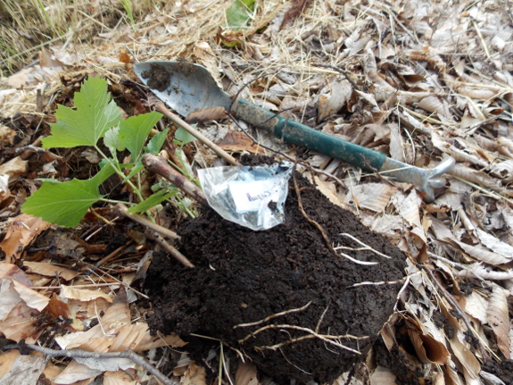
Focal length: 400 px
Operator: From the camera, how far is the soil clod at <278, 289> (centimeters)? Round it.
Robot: 35
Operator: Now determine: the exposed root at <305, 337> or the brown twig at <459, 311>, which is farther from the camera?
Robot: brown twig
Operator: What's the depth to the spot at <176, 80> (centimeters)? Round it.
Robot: 58
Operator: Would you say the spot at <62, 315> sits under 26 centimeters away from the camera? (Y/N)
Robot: N.
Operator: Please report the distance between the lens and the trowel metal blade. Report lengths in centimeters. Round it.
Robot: 58
